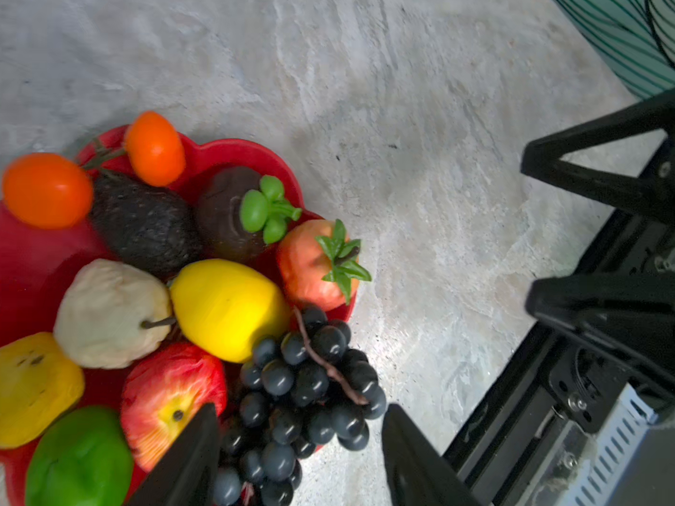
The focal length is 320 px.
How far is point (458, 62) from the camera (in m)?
0.35
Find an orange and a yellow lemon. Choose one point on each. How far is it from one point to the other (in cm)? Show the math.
Orange: pixel (155, 150), depth: about 20.0 cm
Yellow lemon: pixel (231, 308), depth: about 20.1 cm
Difference in the image plane: about 10.4 cm
Depth difference = 20.1 - 20.0 = 0.1 cm
Distance = sqrt(difference in the image plane^2 + depth difference^2) = sqrt(10.4^2 + 0.1^2) = 10.4 cm
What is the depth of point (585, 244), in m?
0.34
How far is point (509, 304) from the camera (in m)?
0.31
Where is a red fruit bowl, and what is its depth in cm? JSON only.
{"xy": [25, 263], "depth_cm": 21.0}
